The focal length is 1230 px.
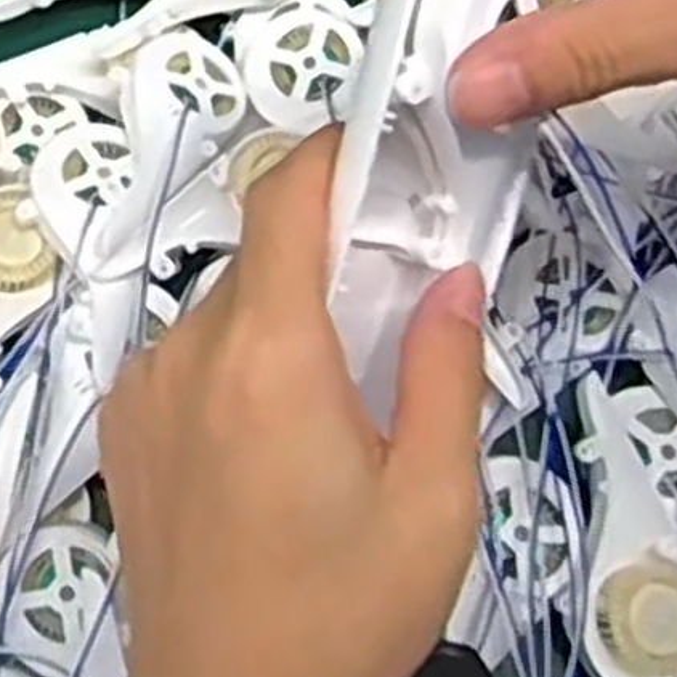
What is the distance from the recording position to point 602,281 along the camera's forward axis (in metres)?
0.430

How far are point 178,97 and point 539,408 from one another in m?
0.155

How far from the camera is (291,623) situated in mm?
255

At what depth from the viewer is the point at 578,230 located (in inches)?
17.04

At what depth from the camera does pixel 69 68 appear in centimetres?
42.9

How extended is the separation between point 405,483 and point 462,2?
100 mm

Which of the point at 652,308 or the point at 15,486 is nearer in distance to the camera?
the point at 15,486

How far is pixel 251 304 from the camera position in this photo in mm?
256

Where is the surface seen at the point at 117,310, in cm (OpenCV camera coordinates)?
(-7.0, -0.9, 38.9)

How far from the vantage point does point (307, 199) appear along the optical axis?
10.55 inches

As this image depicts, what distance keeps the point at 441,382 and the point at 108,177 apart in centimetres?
17.0

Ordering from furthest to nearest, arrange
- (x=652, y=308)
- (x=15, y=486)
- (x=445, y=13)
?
(x=652, y=308), (x=15, y=486), (x=445, y=13)

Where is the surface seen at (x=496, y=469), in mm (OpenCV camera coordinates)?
(49, 40, 413)

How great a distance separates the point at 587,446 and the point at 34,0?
9.68 inches

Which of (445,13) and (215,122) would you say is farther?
(215,122)

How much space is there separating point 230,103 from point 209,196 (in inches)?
1.52

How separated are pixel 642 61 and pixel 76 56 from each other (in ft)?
0.786

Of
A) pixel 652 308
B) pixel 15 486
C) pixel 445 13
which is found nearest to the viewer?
pixel 445 13

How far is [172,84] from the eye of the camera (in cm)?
41.5

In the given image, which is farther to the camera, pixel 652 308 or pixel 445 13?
pixel 652 308

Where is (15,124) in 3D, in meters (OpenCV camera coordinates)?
(-0.115, -0.076, 0.425)

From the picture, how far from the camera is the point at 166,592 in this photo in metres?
0.270

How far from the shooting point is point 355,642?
0.259m
